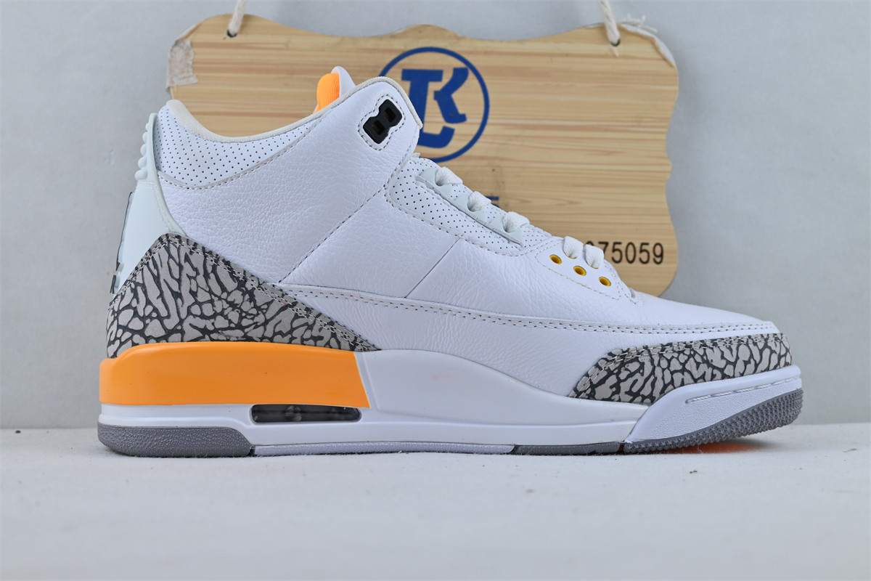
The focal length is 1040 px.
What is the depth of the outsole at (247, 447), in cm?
44.7
